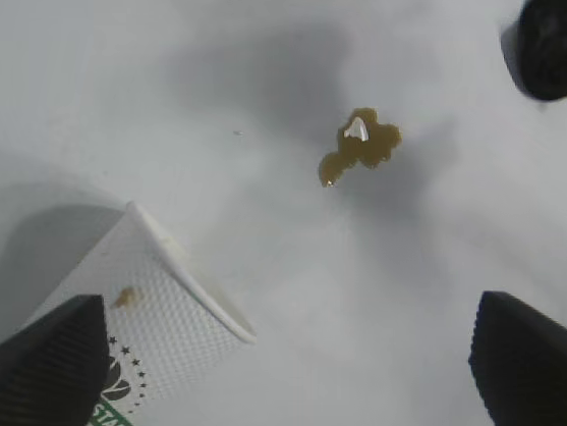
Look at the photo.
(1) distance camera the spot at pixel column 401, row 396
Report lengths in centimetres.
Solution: 35.1 centimetres
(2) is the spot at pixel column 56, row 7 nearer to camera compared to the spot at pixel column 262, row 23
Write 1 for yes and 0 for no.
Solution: 1
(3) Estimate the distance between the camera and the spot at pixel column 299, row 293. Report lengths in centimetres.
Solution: 31.2 centimetres
